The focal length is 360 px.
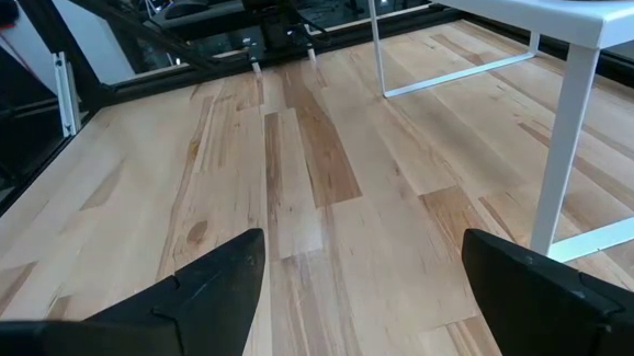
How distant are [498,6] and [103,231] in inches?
15.19

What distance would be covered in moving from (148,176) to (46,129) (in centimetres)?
34.5

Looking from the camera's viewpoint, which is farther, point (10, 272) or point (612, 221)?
point (10, 272)

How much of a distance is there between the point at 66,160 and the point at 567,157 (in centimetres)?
60.1

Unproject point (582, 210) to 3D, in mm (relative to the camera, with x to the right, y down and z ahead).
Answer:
(198, 24, 250)

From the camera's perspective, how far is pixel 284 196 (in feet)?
1.131

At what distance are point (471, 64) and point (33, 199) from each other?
605 millimetres

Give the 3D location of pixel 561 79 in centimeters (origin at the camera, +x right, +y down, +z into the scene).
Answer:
(29.9, -12.1, 41.5)

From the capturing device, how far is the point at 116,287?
0.965 ft

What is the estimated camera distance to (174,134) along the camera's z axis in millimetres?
523

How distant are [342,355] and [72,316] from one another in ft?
0.705

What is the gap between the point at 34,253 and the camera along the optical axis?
357 mm

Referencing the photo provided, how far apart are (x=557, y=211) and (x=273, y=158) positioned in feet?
0.937

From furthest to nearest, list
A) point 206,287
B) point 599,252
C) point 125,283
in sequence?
point 125,283
point 599,252
point 206,287

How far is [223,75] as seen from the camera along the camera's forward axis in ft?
2.277

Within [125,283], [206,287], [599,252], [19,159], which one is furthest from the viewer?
[19,159]

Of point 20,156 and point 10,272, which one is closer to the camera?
point 10,272

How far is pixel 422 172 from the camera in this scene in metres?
0.328

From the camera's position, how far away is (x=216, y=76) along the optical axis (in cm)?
69.4

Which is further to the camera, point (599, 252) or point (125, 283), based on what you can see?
point (125, 283)

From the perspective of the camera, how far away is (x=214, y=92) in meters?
0.634

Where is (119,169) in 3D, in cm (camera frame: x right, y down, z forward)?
(-25.3, -1.1, 46.8)

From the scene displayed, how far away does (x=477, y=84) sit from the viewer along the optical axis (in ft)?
1.470
